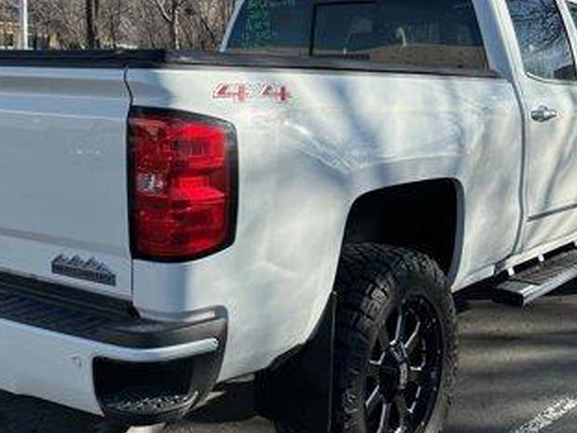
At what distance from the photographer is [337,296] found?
302 centimetres

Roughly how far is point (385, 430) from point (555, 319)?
276 centimetres

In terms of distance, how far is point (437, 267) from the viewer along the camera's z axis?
3.40m

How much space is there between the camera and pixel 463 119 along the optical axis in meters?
3.59

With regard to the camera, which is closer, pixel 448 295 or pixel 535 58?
pixel 448 295

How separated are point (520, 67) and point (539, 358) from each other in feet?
5.74

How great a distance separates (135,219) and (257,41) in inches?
106

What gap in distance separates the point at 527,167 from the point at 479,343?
1.45 m

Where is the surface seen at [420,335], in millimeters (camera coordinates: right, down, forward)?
(524, 471, 3466)

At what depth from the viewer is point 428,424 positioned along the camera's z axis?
3.52m

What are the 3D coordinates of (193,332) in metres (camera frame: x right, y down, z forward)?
(-0.26, 0.32, 2.45)

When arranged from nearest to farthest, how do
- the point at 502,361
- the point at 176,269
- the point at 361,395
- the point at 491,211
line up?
the point at 176,269, the point at 361,395, the point at 491,211, the point at 502,361

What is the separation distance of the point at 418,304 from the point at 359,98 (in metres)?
0.87

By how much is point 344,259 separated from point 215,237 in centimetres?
77

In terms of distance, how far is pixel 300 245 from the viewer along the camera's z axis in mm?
2763

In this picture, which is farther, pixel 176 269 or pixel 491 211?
pixel 491 211

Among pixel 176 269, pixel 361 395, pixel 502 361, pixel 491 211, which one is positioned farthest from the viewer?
pixel 502 361

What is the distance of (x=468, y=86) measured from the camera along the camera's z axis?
369 centimetres

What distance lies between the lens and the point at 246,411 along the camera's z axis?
165 inches

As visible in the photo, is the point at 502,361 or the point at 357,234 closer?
the point at 357,234

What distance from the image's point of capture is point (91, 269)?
2.58 m

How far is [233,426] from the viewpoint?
4.01 m

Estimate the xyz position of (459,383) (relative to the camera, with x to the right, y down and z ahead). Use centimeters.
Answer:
(89, 87, 459)
